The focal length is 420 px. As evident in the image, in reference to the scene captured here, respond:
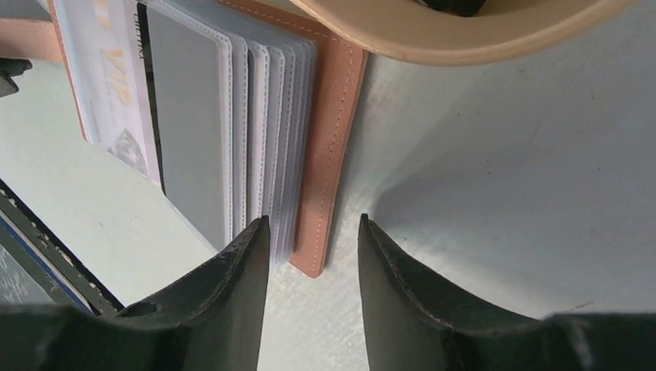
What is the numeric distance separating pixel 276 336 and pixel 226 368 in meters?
0.163

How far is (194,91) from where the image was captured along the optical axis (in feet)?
0.446

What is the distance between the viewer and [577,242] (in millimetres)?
116

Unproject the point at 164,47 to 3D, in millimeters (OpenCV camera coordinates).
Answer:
(-56, -47, 140)

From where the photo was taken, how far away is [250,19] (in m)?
0.128

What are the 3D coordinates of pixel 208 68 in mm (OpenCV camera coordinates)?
(-36, -35, 125)

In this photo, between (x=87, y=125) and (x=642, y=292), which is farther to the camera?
(x=87, y=125)

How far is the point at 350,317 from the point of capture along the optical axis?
187mm

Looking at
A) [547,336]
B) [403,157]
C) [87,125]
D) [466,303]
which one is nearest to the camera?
[547,336]

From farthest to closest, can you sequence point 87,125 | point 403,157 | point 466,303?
point 87,125 > point 403,157 > point 466,303

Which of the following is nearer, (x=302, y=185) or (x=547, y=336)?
(x=547, y=336)

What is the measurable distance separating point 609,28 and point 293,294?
0.527 ft

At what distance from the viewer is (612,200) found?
0.349 feet

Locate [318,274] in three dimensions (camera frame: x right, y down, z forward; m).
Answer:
(-0.004, 0.037, 0.176)

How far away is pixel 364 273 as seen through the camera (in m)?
0.127

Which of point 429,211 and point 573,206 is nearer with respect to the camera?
point 573,206

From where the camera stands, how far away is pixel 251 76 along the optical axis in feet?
0.395

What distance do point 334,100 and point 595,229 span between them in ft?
0.264

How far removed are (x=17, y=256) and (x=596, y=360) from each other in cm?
54.3

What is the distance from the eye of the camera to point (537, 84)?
103 mm

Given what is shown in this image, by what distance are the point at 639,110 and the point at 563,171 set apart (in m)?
0.022

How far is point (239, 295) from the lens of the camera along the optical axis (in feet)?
0.282

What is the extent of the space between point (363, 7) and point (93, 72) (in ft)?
0.514
